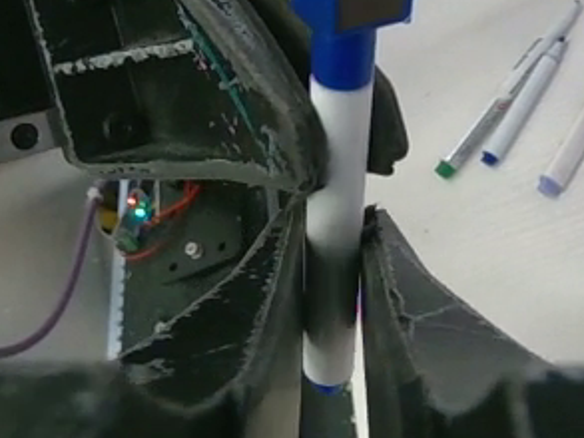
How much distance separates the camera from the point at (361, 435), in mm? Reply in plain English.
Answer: The point at (361, 435) sits 410 millimeters from the camera.
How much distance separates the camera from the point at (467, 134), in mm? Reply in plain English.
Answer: The point at (467, 134) sits 433 millimeters from the camera.
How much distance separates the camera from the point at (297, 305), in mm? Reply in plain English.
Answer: The point at (297, 305) sits 123 millimeters from the camera.
